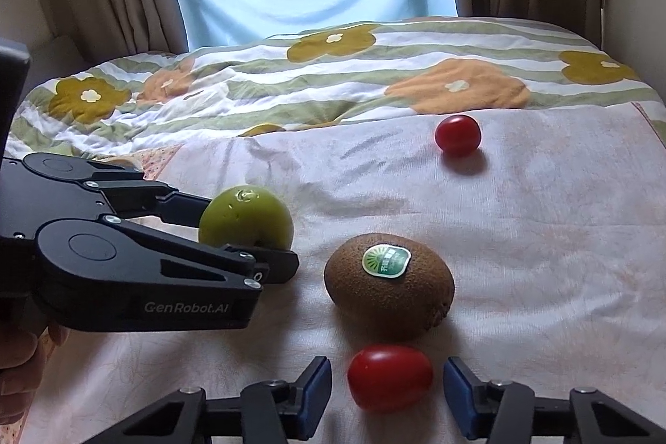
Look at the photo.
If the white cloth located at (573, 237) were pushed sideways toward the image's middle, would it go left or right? Left
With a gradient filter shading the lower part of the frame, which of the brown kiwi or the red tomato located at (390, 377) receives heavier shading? The red tomato
